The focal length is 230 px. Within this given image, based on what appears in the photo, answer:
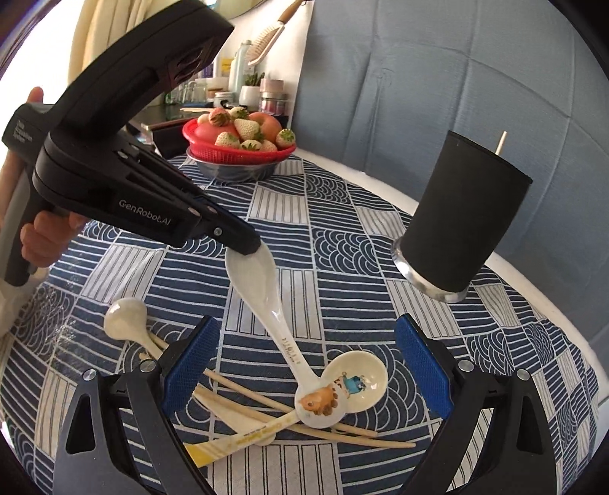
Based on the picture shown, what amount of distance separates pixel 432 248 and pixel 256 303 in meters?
0.179

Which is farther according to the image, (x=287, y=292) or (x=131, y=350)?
(x=287, y=292)

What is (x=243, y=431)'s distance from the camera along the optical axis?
0.100 m

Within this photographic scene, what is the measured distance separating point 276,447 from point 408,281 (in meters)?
0.205

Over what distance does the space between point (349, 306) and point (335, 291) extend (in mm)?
20

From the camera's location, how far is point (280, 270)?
0.214 meters

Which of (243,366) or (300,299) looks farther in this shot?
(300,299)

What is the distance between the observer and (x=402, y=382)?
14.6cm

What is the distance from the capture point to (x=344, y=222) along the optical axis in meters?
0.302

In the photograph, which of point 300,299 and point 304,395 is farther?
point 300,299

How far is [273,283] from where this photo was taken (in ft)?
0.512

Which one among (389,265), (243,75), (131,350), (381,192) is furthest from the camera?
(243,75)

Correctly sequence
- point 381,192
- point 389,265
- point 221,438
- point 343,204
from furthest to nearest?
point 381,192, point 343,204, point 389,265, point 221,438

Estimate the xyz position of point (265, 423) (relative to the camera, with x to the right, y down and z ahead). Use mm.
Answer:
(-21, 95, 104)

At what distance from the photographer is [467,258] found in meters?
0.192

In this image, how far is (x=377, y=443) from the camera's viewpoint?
10.6 cm

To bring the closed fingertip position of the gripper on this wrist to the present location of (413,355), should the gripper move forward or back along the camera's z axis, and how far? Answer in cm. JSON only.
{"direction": "back", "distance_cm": 4.2}

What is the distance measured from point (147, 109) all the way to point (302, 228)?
0.841 metres

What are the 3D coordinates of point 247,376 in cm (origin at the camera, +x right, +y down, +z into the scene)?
(-3.6, 8.0, 13.4)

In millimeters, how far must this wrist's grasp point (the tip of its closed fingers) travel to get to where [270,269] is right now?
47

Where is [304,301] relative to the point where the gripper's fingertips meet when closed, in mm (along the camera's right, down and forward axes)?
(-1, 3, 63)

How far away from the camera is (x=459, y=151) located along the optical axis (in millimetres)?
162

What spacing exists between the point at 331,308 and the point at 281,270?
0.058m

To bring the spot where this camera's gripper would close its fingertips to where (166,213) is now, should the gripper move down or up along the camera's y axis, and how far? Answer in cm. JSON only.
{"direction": "up", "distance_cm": 5.4}

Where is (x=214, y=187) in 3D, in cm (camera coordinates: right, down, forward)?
(-12.7, -9.3, 30.8)

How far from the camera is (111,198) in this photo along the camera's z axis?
0.207 ft

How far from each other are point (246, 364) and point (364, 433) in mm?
91
